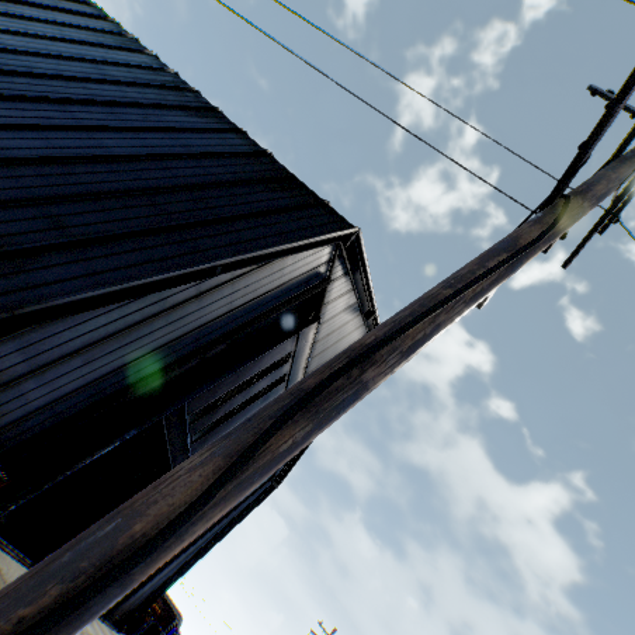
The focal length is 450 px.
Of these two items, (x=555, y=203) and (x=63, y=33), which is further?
(x=63, y=33)

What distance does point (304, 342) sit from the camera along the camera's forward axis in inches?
682

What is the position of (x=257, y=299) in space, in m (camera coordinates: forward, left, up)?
(13.15, 1.66, 0.53)

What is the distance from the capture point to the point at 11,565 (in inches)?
491

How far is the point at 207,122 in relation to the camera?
15.2 meters

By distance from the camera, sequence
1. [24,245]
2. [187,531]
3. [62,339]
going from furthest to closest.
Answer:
[62,339] → [24,245] → [187,531]

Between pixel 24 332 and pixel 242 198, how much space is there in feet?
20.0

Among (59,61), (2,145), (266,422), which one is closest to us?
(266,422)

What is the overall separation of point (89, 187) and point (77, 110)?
3.83 meters

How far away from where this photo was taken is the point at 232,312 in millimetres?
12705

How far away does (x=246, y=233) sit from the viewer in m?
11.4

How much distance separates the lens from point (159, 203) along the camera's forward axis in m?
11.1

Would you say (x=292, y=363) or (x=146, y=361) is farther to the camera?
(x=292, y=363)

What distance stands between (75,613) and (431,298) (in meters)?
1.67

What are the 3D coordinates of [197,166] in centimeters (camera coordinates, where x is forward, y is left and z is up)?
(1291, 333, 428)

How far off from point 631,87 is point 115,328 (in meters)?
9.86

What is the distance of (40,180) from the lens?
33.5 feet

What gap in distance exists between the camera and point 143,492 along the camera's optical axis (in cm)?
146

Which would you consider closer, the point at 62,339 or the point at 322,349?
the point at 62,339

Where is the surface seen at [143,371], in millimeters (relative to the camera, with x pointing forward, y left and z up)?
(11858, 4242, -1306)

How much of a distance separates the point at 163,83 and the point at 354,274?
955cm

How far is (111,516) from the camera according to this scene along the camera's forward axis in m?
1.41

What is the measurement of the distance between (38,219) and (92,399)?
4.24 metres
